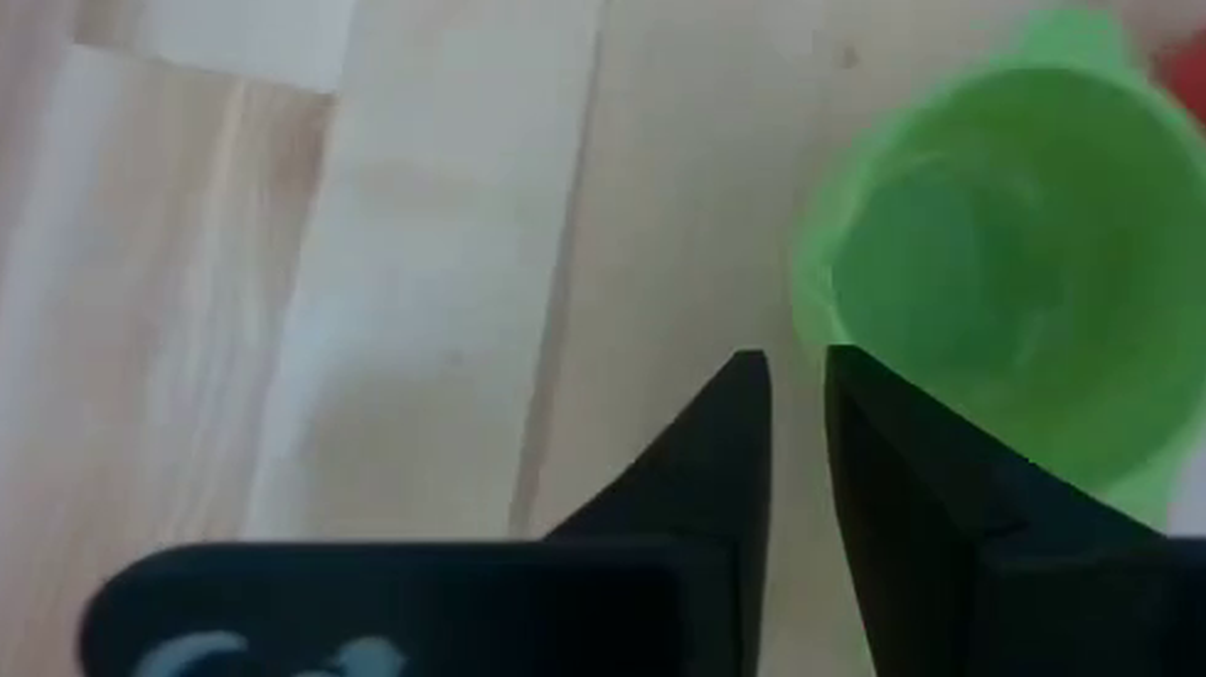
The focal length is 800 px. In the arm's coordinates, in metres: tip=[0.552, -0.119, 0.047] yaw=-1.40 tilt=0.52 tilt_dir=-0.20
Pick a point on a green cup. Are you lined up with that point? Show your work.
Green cup: pixel (1017, 257)
Going straight down, the gripper lands at: (732, 376)
Gap right in the image ≈ 0.055 m
Gap up in the image ≈ 0.022 m
Image right, in the arm's axes = (cos(yaw), sin(yaw)) = (cos(-1.40), sin(-1.40)) = (0.170, -0.985)
Image up, in the arm's axes = (-sin(yaw), cos(yaw)) = (0.985, 0.170)
Move = gap right × image right + gap up × image up = 0.055 × (0.170, -0.985) + 0.022 × (0.985, 0.170) = (0.031, -0.050) m
Target = tip + move = (0.552, -0.119) + (0.031, -0.050) = (0.583, -0.169) m
Distance to move = √(0.031² + (-0.050)²) = 0.059 m
Lined up (within 0.02 m)? 0.059 ≥ 0.02, so no
